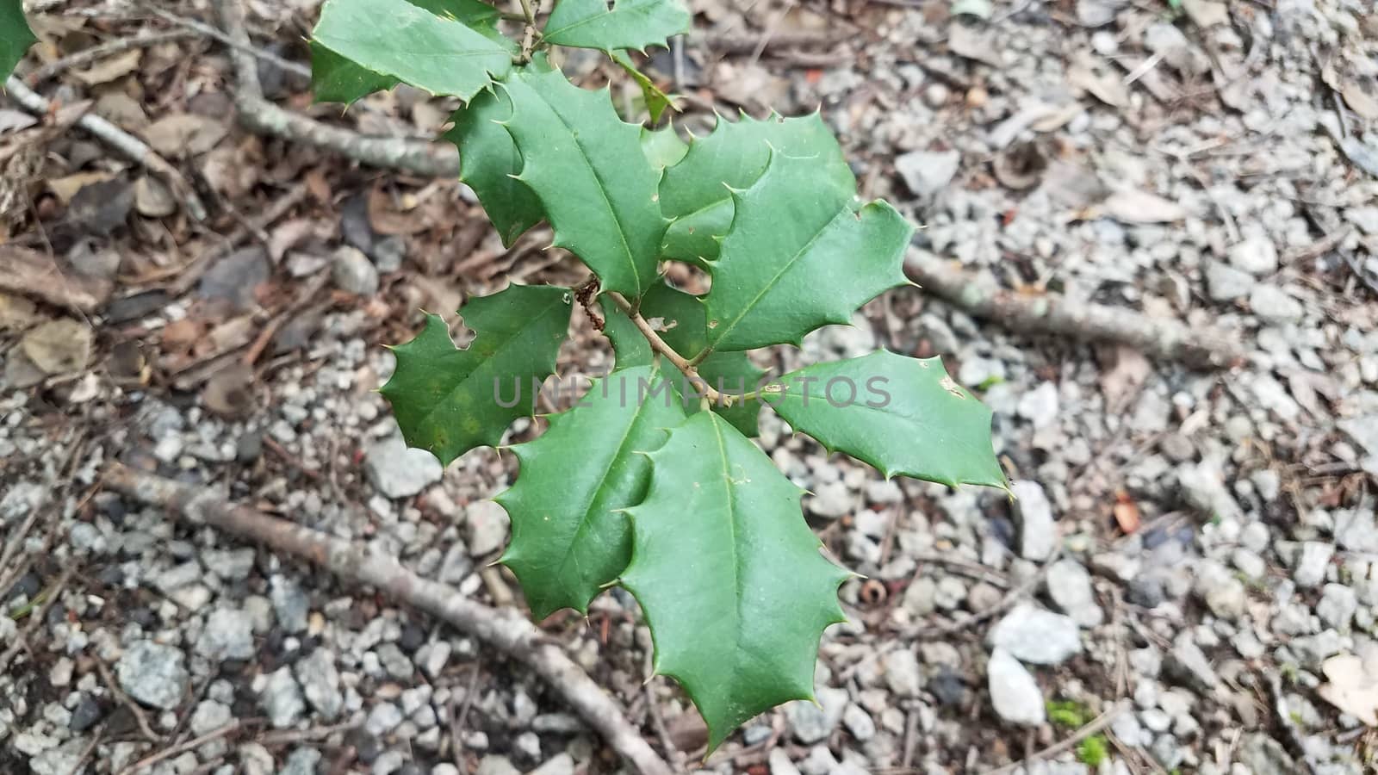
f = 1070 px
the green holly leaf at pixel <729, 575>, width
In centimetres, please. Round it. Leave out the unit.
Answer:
5
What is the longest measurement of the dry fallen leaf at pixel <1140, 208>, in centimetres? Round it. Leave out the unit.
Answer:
4
